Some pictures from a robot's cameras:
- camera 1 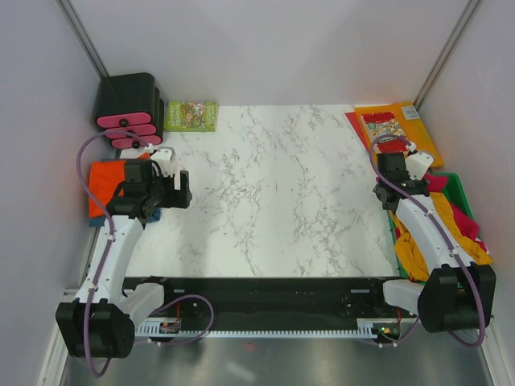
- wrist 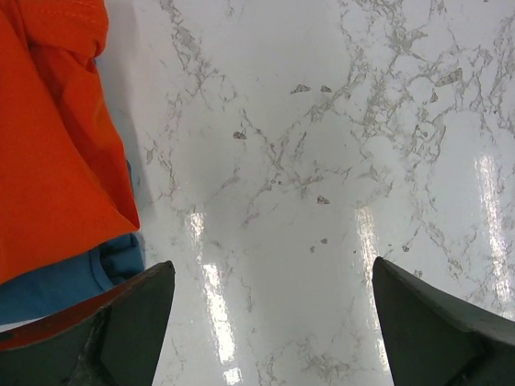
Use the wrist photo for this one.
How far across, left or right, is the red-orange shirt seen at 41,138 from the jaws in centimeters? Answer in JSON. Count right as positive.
{"right_cm": -13.7}
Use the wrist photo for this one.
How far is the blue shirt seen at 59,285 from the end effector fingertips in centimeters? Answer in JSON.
{"estimate_cm": 18.3}
